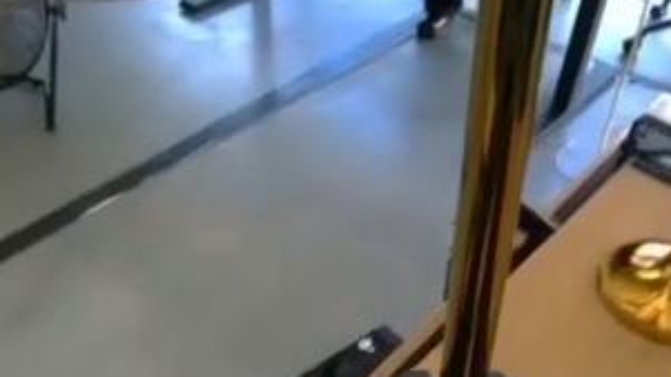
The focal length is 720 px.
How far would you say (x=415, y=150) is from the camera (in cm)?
220.1

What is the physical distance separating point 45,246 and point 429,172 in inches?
41.23

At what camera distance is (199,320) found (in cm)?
161.0

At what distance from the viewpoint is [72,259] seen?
173.5cm

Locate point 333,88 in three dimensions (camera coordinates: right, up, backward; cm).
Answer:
(-0.2, 32.4, -245.2)

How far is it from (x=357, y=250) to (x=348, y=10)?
54.78 inches

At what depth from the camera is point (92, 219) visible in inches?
73.15

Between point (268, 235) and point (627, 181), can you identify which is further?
point (268, 235)

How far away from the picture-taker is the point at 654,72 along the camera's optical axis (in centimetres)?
262.8

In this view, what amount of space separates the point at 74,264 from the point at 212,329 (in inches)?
15.28

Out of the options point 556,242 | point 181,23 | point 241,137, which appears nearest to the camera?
point 556,242

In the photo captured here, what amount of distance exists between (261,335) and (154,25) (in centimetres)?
150.5

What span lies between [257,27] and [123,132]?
796 mm

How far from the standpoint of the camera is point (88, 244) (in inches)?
70.13

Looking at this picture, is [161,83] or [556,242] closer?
[556,242]

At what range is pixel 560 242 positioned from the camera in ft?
1.168

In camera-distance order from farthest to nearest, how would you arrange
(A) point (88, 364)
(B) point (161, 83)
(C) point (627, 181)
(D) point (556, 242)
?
1. (B) point (161, 83)
2. (A) point (88, 364)
3. (C) point (627, 181)
4. (D) point (556, 242)

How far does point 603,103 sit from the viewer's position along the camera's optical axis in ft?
7.993

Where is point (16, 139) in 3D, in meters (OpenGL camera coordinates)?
(-0.889, 0.130, -2.105)

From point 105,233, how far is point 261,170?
0.468 metres

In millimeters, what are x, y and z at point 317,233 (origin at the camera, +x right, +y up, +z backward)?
(-43, -119, -1870)

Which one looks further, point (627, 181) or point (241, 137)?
point (241, 137)

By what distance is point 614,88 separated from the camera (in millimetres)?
2518
